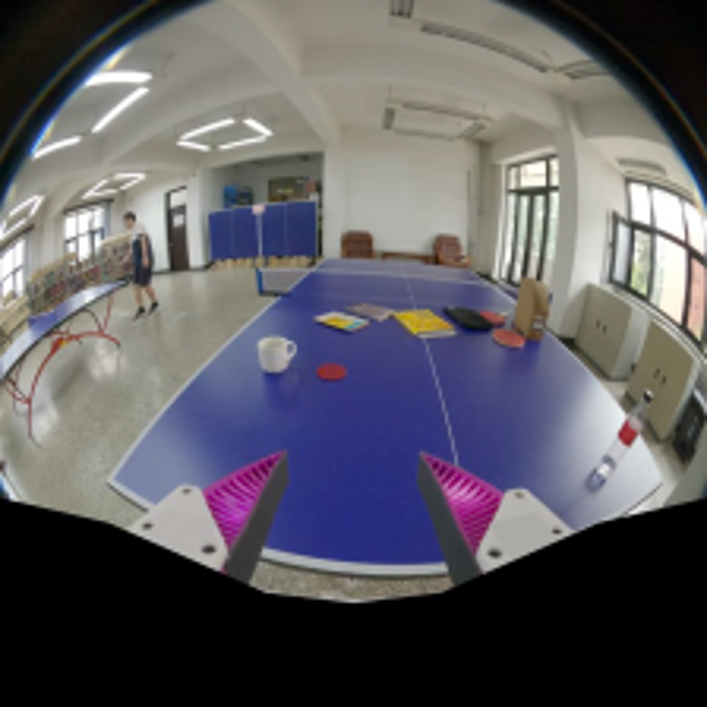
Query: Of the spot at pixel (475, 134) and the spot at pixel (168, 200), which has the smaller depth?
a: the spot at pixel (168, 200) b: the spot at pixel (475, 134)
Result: b: the spot at pixel (475, 134)
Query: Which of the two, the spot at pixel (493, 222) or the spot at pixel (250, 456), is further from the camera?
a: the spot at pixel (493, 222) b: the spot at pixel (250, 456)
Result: a: the spot at pixel (493, 222)
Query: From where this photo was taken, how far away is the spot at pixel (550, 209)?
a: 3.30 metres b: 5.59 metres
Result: a: 3.30 metres
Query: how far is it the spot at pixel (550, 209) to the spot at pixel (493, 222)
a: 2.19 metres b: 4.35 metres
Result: a: 2.19 metres
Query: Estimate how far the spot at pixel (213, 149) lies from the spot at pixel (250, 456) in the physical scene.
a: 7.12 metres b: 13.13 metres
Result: a: 7.12 metres
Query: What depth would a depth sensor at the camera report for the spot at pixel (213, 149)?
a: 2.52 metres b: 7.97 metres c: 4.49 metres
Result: c: 4.49 metres
